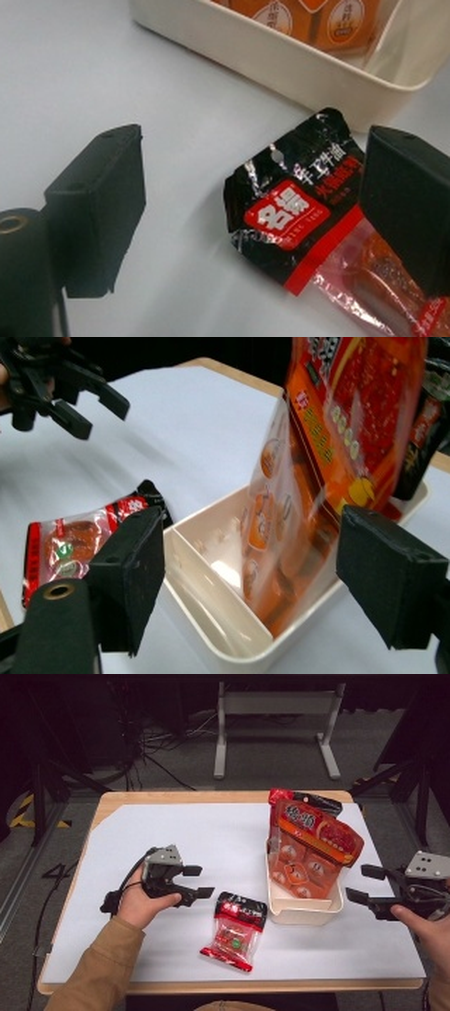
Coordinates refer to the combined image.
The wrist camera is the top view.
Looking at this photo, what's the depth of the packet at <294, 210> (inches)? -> Looks like 7.8 inches.
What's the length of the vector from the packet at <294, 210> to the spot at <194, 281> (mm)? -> Approximately 65 millimeters.
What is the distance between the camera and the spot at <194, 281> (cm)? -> The camera is 17.9 centimeters from the spot at <194, 281>.
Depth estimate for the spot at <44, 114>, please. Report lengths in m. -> Looks like 0.223 meters.
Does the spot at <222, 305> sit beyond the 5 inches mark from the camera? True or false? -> true
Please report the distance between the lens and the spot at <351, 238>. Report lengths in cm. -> The depth is 18.8 centimeters.
